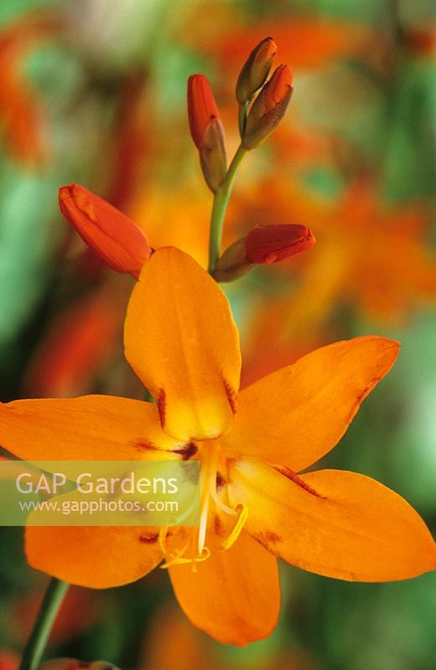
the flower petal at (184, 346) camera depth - 175 millimetres
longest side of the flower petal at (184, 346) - 27 millimetres
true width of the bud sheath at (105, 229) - 7 millimetres
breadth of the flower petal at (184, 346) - 16 millimetres
